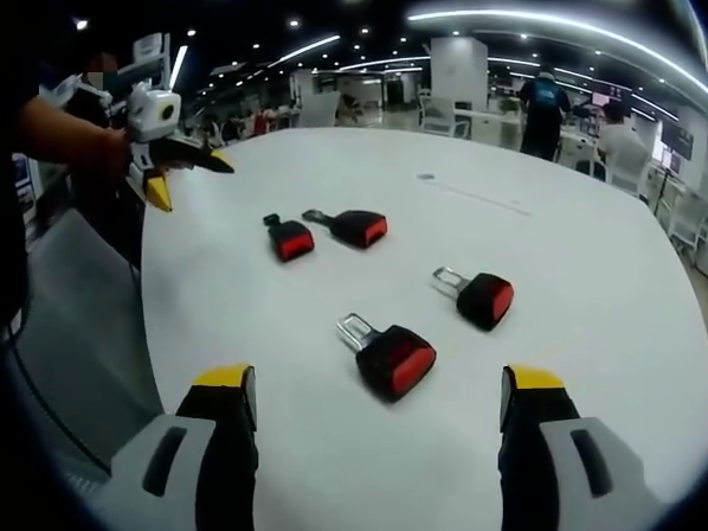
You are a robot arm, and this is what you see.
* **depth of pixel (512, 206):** 405 millimeters
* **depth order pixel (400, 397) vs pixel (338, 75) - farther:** Pixel (338, 75)
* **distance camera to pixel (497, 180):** 523 millimeters
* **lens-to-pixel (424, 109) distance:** 2567 millimeters
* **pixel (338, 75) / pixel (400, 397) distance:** 6664 millimeters
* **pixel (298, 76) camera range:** 4848 millimeters
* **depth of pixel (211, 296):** 283 millimeters
